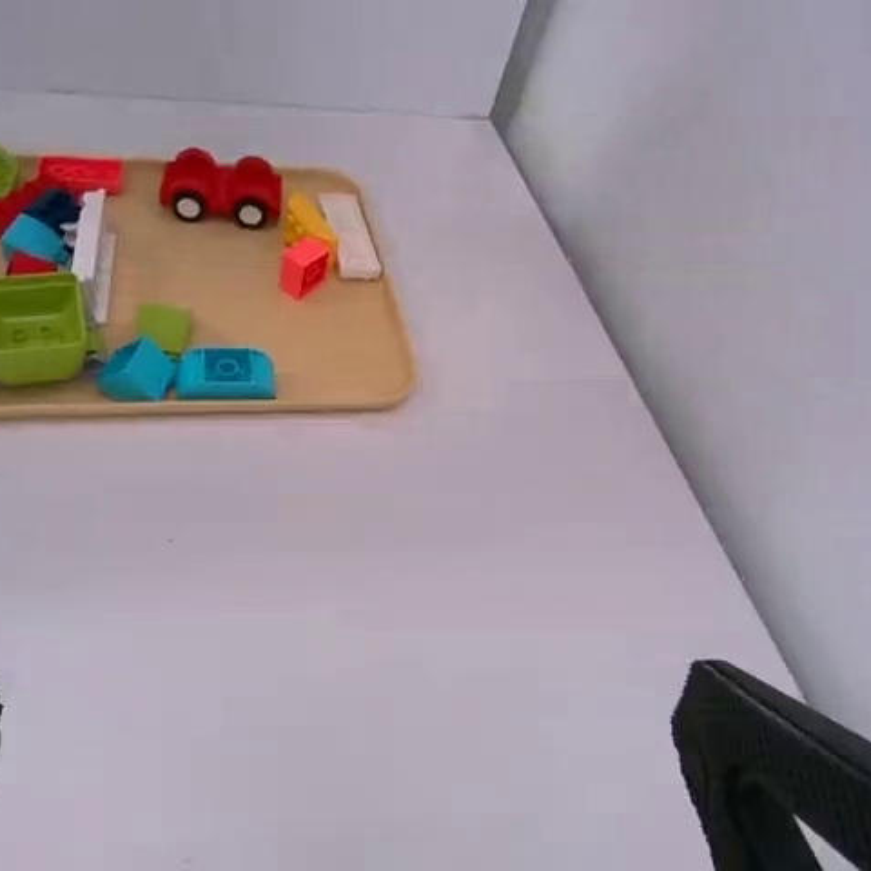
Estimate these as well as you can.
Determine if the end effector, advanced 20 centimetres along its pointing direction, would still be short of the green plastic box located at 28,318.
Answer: Yes
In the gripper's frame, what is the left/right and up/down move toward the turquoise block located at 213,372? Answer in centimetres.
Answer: 8.1 centimetres to the left, 8.3 centimetres down
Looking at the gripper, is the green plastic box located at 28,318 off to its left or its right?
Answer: Left
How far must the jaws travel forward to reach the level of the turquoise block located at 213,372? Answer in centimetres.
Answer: Roughly 35.4 centimetres
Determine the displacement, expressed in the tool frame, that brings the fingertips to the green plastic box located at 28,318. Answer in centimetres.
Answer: 19.9 centimetres to the left, 5.2 centimetres down, 36.7 centimetres forward
